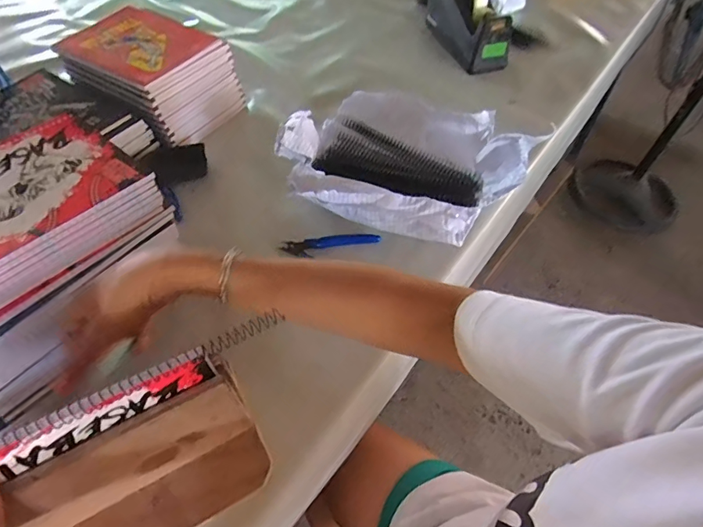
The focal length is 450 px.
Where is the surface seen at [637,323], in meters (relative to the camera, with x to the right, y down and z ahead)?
(0.165, 0.035, 0.257)

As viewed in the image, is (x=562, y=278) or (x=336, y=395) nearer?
(x=336, y=395)

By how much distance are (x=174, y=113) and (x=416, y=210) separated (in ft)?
1.200

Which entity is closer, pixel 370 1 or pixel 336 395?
pixel 336 395

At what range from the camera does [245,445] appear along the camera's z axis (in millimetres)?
424

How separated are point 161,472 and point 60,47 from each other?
1.899ft

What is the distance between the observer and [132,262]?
355 millimetres

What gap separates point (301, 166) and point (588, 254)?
1417 mm

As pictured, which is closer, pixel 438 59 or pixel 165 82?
pixel 165 82

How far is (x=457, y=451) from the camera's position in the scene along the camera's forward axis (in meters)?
1.203

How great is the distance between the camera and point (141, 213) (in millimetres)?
425

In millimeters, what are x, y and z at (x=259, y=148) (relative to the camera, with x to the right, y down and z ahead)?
(-139, -175, 679)

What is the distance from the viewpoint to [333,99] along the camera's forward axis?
29.07 inches

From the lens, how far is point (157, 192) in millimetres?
430

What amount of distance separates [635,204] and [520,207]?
2.178 ft

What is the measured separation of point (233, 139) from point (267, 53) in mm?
215

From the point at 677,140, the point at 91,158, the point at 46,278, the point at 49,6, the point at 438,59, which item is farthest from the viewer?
the point at 677,140

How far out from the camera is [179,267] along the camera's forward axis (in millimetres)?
345

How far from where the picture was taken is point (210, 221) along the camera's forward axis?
0.602m

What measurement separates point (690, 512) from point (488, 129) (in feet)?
1.859

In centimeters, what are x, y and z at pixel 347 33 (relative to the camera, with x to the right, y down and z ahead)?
(-0.7, -45.6, 88.5)

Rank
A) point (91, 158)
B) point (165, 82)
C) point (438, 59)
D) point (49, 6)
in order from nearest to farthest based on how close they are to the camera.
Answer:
point (91, 158)
point (165, 82)
point (438, 59)
point (49, 6)

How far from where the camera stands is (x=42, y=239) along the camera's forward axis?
14.70 inches
